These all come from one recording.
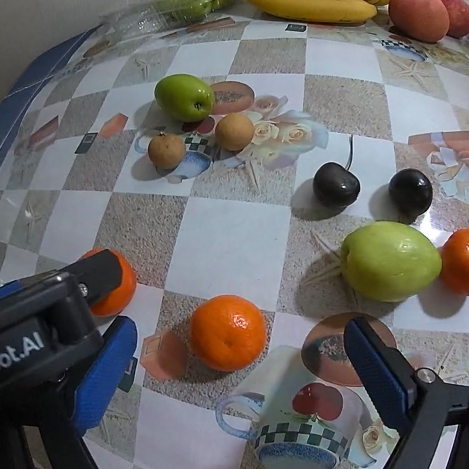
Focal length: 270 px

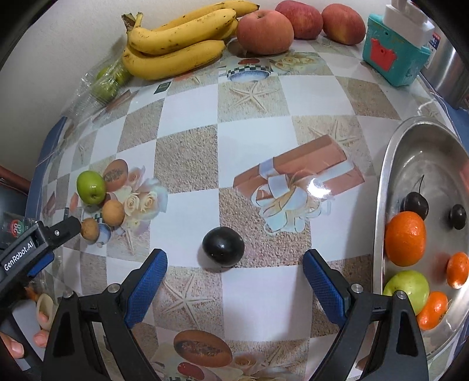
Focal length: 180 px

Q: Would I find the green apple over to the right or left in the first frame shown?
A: right
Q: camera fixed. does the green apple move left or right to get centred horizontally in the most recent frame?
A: right
